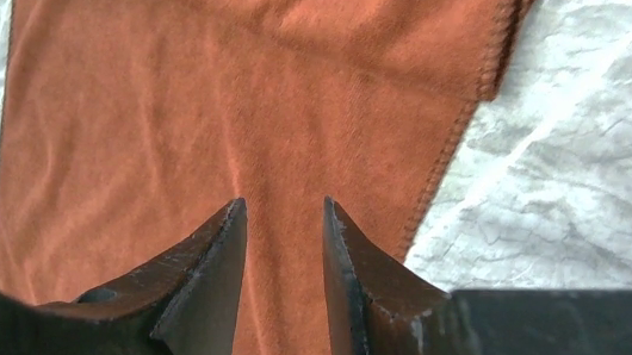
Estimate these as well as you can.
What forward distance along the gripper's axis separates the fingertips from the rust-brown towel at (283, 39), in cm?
Looks like 10.0cm.

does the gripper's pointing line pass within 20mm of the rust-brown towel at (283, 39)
Yes

